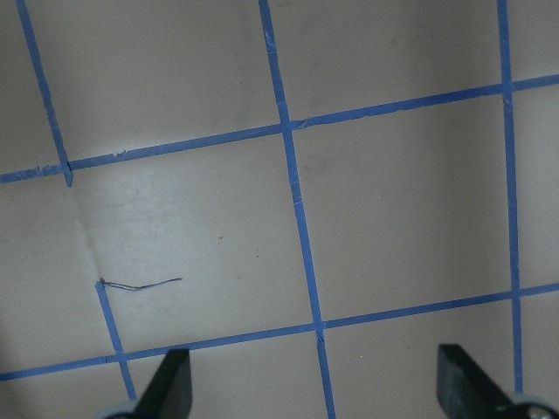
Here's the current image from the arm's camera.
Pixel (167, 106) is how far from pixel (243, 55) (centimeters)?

approx. 9.7 centimetres

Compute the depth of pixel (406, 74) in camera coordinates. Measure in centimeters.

approx. 42.9 centimetres

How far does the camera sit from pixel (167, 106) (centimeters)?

approx. 43.4 centimetres

